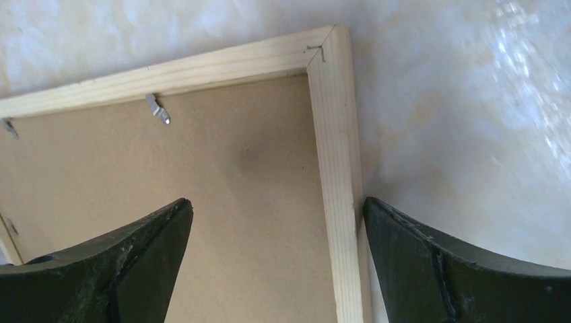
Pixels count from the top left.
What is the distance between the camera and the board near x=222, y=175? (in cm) 18.2 centimeters
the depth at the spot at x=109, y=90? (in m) 0.194 meters
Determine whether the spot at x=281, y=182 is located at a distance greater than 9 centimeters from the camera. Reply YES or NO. YES
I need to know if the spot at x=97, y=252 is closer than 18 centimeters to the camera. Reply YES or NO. YES
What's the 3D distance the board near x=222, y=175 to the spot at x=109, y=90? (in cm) 9.8 centimeters
